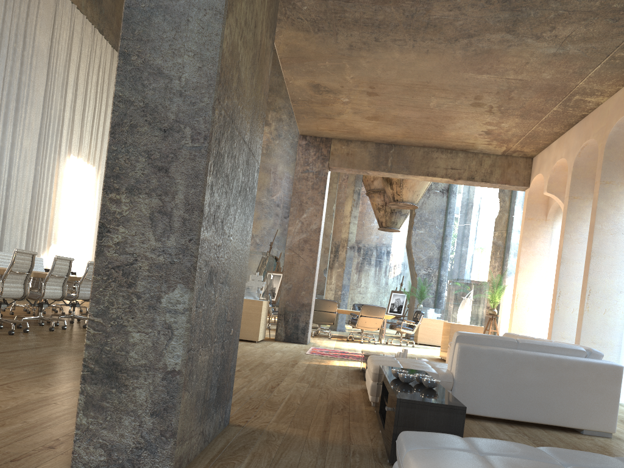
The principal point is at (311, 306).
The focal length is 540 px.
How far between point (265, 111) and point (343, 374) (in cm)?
374

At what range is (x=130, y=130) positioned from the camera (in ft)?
7.44

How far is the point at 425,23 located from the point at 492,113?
2626mm

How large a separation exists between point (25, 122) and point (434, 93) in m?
11.7

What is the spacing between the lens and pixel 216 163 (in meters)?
2.37

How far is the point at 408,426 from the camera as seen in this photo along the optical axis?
286 cm

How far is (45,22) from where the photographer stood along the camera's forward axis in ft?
47.9

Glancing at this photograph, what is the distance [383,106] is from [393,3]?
2.76m

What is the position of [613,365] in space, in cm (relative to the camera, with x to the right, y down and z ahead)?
(247, 48, 439)

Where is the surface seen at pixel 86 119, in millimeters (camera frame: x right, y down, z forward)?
(-7245, -6010, 17185)

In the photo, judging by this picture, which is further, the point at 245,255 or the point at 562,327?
the point at 562,327

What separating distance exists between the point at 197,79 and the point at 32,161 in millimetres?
14749

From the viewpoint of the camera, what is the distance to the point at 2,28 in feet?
42.6

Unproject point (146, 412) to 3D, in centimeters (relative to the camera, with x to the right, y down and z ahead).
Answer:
(-70, 45, 227)

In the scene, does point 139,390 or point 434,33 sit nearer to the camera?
point 139,390

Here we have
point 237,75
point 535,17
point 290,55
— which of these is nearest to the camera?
point 237,75

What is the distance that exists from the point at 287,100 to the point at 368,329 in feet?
50.6

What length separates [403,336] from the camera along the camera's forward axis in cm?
1765

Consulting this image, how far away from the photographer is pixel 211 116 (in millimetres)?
2246

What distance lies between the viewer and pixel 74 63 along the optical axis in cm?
1623

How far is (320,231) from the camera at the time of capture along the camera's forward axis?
9926 millimetres

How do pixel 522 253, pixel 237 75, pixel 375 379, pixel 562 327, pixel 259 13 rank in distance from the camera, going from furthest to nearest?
pixel 522 253 → pixel 562 327 → pixel 375 379 → pixel 259 13 → pixel 237 75
